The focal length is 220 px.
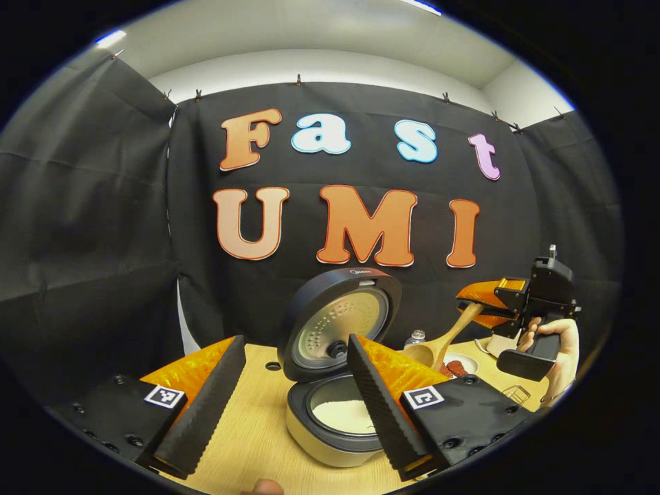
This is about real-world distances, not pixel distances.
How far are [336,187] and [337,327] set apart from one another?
22.51 inches

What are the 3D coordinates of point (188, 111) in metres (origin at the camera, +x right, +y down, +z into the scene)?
(-0.665, -0.794, 0.723)

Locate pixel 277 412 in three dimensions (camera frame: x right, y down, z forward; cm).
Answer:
(-10.4, 45.5, 37.6)

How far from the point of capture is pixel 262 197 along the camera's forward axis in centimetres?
76.1

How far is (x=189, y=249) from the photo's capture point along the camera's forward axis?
79.2 centimetres

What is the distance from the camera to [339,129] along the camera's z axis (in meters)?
0.755

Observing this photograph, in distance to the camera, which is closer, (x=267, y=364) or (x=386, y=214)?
(x=267, y=364)

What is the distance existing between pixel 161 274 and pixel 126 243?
0.768 feet

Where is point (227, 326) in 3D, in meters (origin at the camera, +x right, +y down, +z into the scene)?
(-0.453, 0.408, 0.854)

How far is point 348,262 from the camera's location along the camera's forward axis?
77.1 centimetres

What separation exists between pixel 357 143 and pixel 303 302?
73.7cm

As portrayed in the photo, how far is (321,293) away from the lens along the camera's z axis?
0.880ft

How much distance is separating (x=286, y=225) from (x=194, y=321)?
65.4 cm

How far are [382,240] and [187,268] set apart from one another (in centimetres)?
80.8

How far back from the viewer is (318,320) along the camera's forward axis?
29.7 centimetres

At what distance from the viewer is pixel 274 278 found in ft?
2.599

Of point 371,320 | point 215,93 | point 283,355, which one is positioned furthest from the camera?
point 215,93

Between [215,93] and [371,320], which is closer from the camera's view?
[371,320]

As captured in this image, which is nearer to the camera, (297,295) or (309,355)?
(297,295)

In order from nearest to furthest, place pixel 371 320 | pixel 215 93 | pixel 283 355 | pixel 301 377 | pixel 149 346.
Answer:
pixel 283 355, pixel 301 377, pixel 371 320, pixel 149 346, pixel 215 93

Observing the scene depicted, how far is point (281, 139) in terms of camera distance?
75.5 cm

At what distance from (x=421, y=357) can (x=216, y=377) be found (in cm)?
28.9

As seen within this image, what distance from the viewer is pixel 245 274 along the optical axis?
2.634 feet
